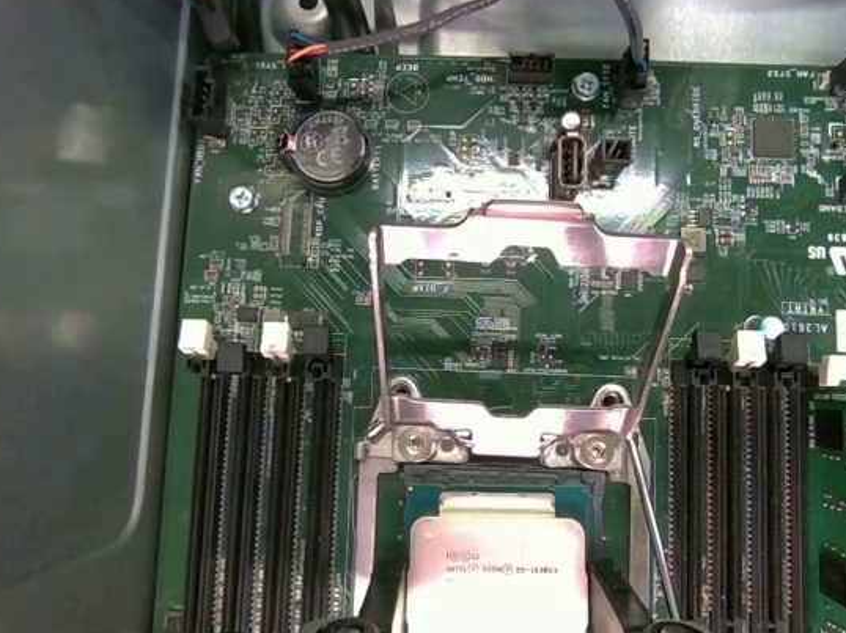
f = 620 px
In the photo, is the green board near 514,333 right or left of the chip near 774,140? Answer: Left
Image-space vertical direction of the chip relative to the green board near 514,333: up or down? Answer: Up
